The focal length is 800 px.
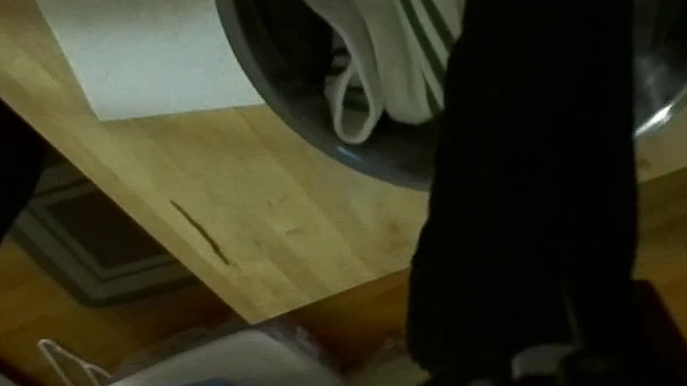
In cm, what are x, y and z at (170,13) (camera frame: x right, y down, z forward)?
(-11.0, -11.6, 55.3)

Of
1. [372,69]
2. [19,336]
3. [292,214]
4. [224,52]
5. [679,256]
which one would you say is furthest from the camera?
[19,336]

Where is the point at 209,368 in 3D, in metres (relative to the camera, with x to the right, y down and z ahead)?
(-0.338, 0.453, 2.103)

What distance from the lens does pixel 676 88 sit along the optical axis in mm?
419

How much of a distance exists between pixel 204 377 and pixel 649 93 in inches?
72.94

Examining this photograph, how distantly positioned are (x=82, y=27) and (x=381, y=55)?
23.2cm

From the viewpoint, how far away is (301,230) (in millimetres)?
685

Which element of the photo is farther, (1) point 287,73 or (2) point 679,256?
(2) point 679,256

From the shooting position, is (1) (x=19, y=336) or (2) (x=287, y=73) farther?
(1) (x=19, y=336)

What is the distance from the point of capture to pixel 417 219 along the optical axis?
2.197 ft

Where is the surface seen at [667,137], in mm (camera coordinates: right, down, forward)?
(253, -44, 602)

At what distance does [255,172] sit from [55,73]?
15.3 centimetres

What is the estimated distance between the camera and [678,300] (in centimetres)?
200.9

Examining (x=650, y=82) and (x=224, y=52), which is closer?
(x=650, y=82)

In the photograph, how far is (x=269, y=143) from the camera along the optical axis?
623mm

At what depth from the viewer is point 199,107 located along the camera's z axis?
23.78 inches

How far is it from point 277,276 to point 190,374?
4.868 ft

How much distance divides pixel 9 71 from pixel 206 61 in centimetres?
13.4

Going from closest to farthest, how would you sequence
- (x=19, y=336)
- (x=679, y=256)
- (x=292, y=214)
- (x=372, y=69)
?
(x=372, y=69), (x=292, y=214), (x=679, y=256), (x=19, y=336)

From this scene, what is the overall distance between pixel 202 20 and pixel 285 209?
17.7 cm

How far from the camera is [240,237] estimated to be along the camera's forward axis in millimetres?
695

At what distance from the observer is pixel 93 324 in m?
2.151

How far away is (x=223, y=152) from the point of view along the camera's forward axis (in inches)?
24.91
